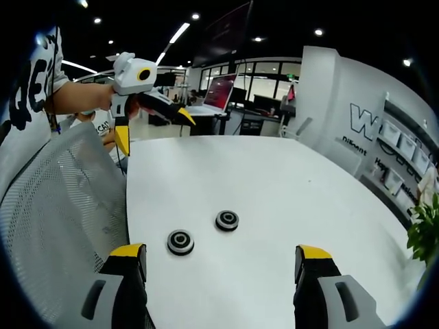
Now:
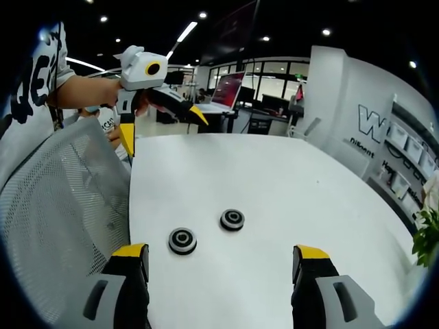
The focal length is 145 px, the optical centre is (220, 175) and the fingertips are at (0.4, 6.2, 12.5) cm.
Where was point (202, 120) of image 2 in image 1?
[191, 122]
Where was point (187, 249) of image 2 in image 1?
[185, 250]
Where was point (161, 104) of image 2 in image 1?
[151, 107]
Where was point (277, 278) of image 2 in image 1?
[273, 276]
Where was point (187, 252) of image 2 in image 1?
[185, 253]
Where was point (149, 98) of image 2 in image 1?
[139, 102]
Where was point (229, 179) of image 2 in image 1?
[222, 180]
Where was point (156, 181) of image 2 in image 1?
[152, 184]
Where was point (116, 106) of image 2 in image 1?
[110, 110]
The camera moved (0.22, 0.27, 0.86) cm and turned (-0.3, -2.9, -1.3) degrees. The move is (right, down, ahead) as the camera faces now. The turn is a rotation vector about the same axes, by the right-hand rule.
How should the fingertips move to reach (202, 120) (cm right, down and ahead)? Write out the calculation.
Same point in image 1: (191, 122)
Lens distortion: small
With the camera's turn undone = (191, 122) rotated by (0.3, 2.9, 1.3) degrees = (200, 121)
Shift in x = 200 - 202 = -2 px, too small to triangulate
Depth ≈ 25.1 cm
Right of the camera ≈ -3.4 cm
Down from the camera ≈ -10.2 cm
Offset = (right, down, depth) - fingertips = (-3.4, -10.2, 25.1) - (0.4, 6.2, 12.5) = (-3.8, -16.4, 12.6) cm
Between the fingers? no
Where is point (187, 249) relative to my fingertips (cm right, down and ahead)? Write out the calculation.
Same point in image 1: (185, 250)
Lens distortion: too large to triangulate
Depth ≈ 18.6 cm
Right of the camera ≈ -4.8 cm
Down from the camera ≈ 10.6 cm
Offset = (right, down, depth) - fingertips = (-4.8, 10.6, 18.6) - (0.4, 6.2, 12.5) = (-5.2, 4.4, 6.1) cm
Between the fingers? no
